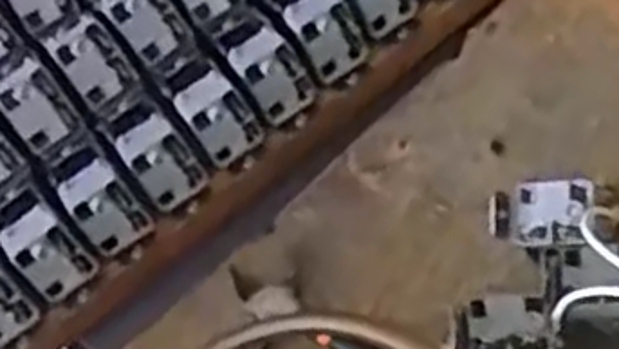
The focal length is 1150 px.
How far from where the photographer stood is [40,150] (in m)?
0.472

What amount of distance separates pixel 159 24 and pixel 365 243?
0.123 metres

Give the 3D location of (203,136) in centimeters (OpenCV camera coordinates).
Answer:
(-4.2, -1.5, 45.9)

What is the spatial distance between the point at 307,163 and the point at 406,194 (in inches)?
1.76

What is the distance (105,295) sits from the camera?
18.66 inches

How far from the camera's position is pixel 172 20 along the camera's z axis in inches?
18.69

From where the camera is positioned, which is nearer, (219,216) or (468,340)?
(468,340)

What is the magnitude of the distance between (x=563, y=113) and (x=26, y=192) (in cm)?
22.5

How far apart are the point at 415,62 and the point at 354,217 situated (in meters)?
0.074

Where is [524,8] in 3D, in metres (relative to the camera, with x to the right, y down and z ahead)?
(0.094, -0.073, 0.502)

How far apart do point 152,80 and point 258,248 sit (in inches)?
3.25

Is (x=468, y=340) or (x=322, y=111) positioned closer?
(x=468, y=340)

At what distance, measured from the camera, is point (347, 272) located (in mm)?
478

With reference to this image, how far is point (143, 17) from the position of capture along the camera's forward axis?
0.475 metres

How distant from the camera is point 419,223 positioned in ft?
1.579

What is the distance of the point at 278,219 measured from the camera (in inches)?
19.56

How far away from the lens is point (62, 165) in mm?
475

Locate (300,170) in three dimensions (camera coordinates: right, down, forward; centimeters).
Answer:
(-0.4, -0.2, 49.5)

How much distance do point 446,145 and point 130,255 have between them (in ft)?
0.456

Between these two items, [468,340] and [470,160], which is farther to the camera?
[470,160]

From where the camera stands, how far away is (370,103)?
49.8 cm
